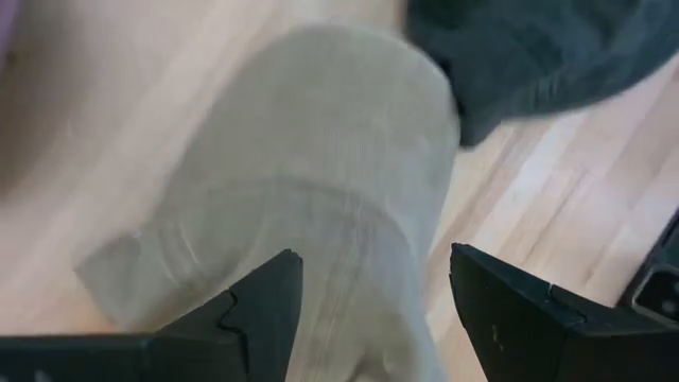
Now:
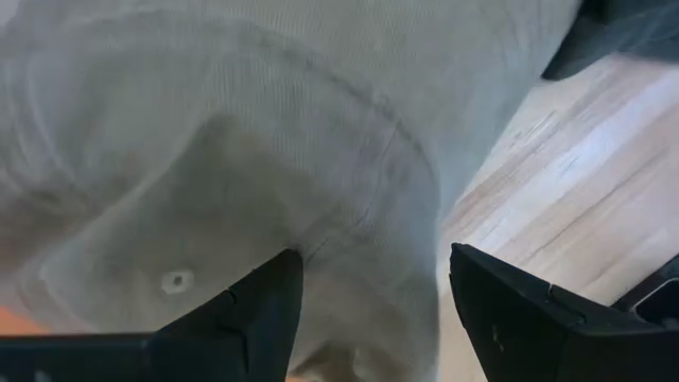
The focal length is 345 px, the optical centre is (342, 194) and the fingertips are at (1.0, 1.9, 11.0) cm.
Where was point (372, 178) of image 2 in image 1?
[353, 236]
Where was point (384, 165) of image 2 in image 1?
[360, 227]
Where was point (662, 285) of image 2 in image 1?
[648, 278]
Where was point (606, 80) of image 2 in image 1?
[512, 137]
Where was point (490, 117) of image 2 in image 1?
[426, 187]
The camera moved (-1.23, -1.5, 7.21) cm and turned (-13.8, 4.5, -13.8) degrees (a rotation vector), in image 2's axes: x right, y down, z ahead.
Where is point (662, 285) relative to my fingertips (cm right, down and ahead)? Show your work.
Match in image 1: (648, 278)
Lens distortion: small
With the camera's turn undone = (648, 278) rotated by (13.8, -4.5, 13.8) degrees = (574, 251)
Shift in x = 574 - 662 = -88 px
Pixels from centre = 574 - 342 = 232 px
Depth = (focal length × move right - pixels from centre × move ahead) / shift = (345 × (-1.23) - 232 × 7.21) / (-88) = (-424.35 - 1672.72) / (-88) = -2097.07 / (-88) = 23.8 cm
Right of the camera ≈ 22.4 cm
Down from the camera ≈ 6.4 cm
From the fingertips = (right, down, depth) - fingertips = (22.4, 6.4, 23.8) - (1.0, 1.9, 11.0) = (21.4, 4.5, 12.8) cm
Would the fingertips close on that exact spot? no
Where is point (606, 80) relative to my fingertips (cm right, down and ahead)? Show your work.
Match in image 1: (512, 137)
Lens distortion: small
With the camera's turn undone = (512, 137) rotated by (13.8, -4.5, 13.8) degrees = (507, 92)
Shift in x = 507 - 606 = -99 px
Pixels from centre = 507 - 342 = 165 px
Depth = (focal length × move right - pixels from centre × move ahead) / shift = (345 × (-1.23) - 165 × 7.21) / (-99) = (-424.35 - 1189.65) / (-99) = -1614 / (-99) = 16.3 cm
Right of the camera ≈ 12.7 cm
Down from the camera ≈ -5.5 cm
From the fingertips = (right, down, depth) - fingertips = (12.7, -5.5, 16.3) - (1.0, 1.9, 11.0) = (11.7, -7.4, 5.3) cm
Would the fingertips close on that exact spot? no
